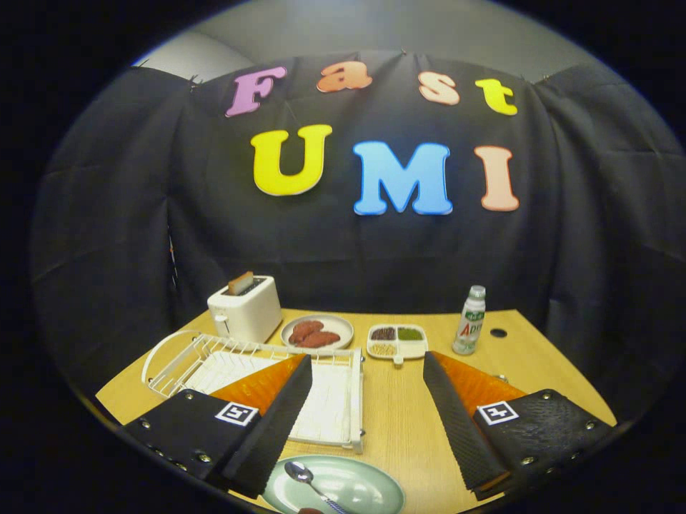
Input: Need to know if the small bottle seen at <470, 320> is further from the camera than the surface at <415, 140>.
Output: No.
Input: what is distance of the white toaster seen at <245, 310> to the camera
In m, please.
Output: 0.513 m.
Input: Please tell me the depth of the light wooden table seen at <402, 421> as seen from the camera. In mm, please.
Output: 303 mm.
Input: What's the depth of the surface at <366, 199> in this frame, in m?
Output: 0.808 m.
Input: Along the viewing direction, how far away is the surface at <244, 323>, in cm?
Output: 50.9 cm.
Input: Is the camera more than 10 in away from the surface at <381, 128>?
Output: Yes.
